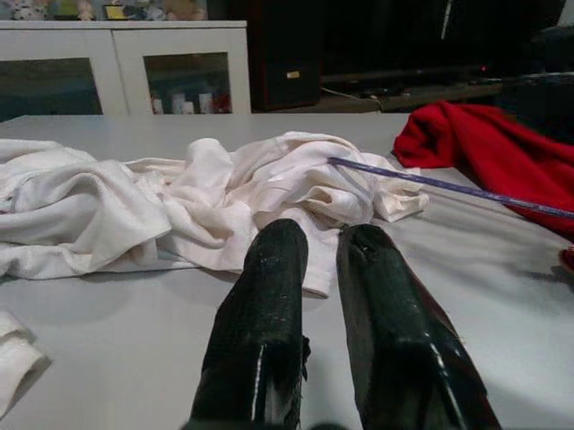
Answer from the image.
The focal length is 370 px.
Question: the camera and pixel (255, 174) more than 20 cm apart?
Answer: Yes.

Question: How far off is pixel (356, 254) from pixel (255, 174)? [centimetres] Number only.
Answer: 22.7

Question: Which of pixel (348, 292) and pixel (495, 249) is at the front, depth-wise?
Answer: pixel (348, 292)

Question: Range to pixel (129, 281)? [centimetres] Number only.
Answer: 25.7

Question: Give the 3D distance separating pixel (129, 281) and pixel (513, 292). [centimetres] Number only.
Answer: 26.5

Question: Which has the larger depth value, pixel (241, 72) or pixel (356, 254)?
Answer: pixel (241, 72)

